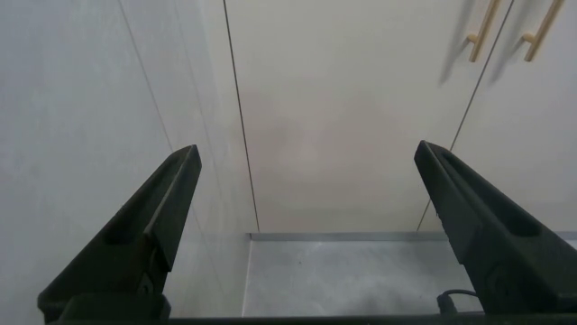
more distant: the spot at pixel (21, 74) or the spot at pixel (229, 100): The spot at pixel (229, 100)
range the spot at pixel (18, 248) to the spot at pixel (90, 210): 45 mm
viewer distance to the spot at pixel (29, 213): 136 mm
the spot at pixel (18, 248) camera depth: 132 mm
